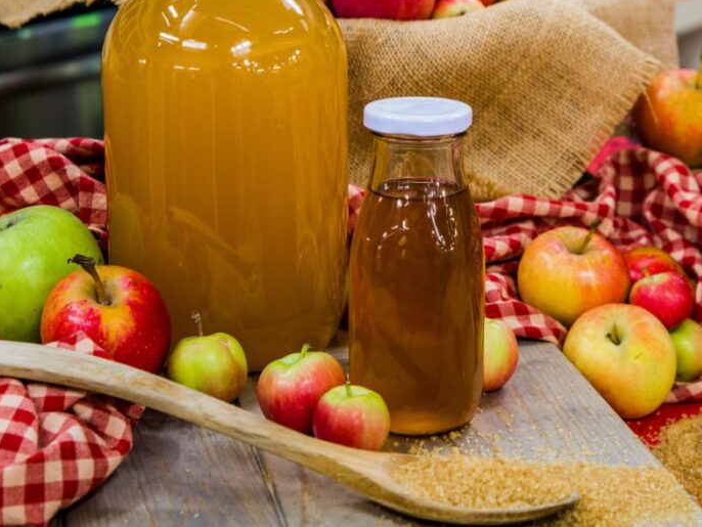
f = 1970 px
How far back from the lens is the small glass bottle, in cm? 99.0 centimeters.
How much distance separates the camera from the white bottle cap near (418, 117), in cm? 96.6 centimeters.
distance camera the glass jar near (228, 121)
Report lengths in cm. 102.9 centimeters.
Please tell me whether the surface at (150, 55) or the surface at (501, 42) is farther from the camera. The surface at (501, 42).
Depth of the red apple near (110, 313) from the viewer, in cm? 100.8 centimeters.
